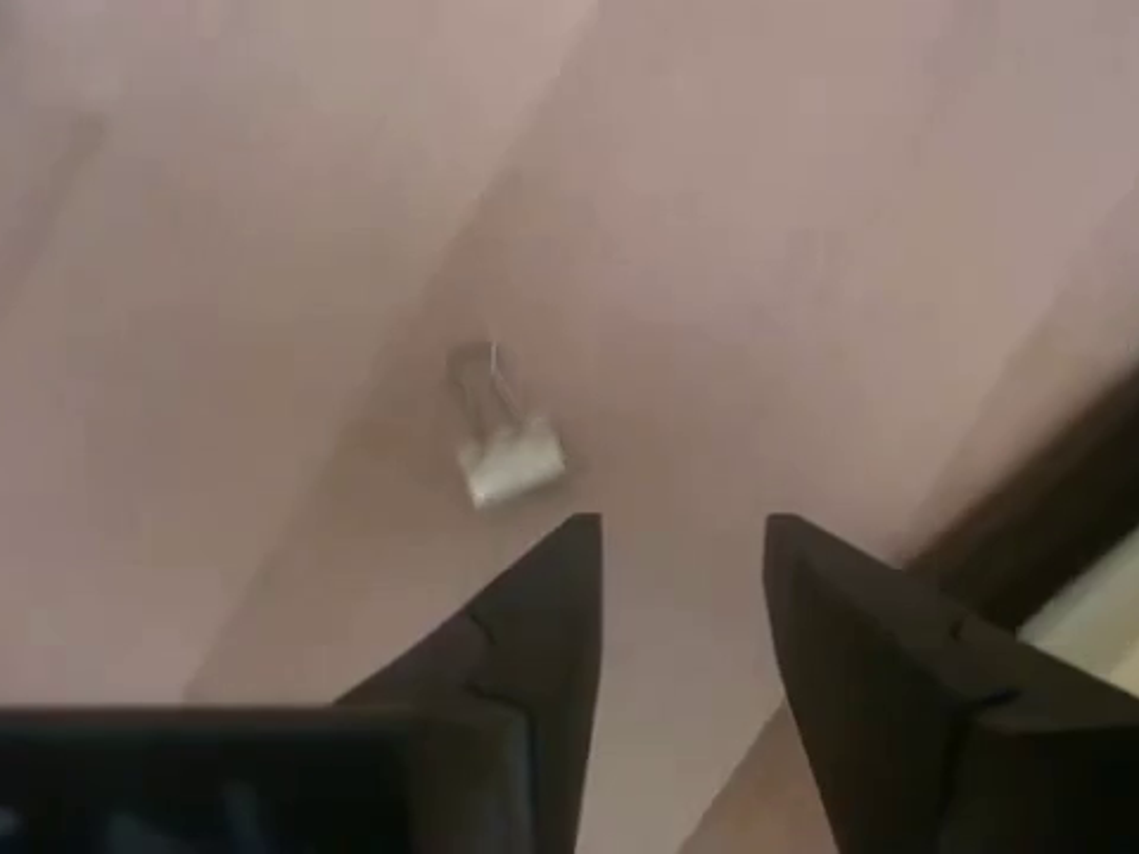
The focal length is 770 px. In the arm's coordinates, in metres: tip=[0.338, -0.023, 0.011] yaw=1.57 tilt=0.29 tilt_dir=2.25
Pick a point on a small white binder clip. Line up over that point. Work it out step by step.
Small white binder clip: pixel (508, 451)
Going straight down, the gripper lands at: (630, 510)
Error right in the image ≈ -0.020 m
Error up in the image ≈ 0.012 m
Image right, in the arm's axes = (cos(yaw), sin(yaw)) = (cos(1.57), sin(1.57)) = (0.001, 1.000)
Image up, in the arm's axes = (-sin(yaw), cos(yaw)) = (-1.000, 0.001)
Move = error right · image right + error up · image up = -0.020 · (0.001, 1.000) + 0.012 · (-1.000, 0.001) = (-0.012, -0.020) m
Goal = tip + move = (0.338, -0.023) + (-0.012, -0.020) = (0.326, -0.043) m
Length of the move = √((-0.012)² + (-0.020)²) = 0.023 m
Lined up before the move (within 0.02 m)? 0.023 ≥ 0.02, so no
